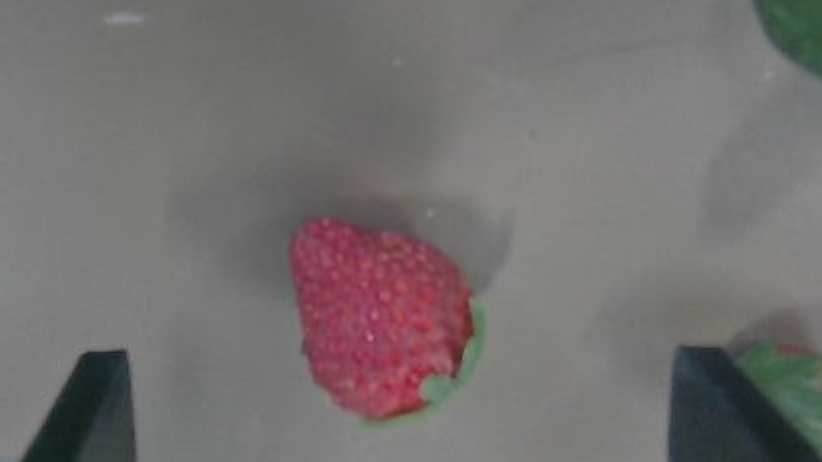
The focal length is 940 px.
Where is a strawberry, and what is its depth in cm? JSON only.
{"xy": [384, 302], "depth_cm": 15.2}
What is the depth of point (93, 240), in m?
0.169
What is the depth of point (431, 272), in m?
0.156
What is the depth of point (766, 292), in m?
0.179
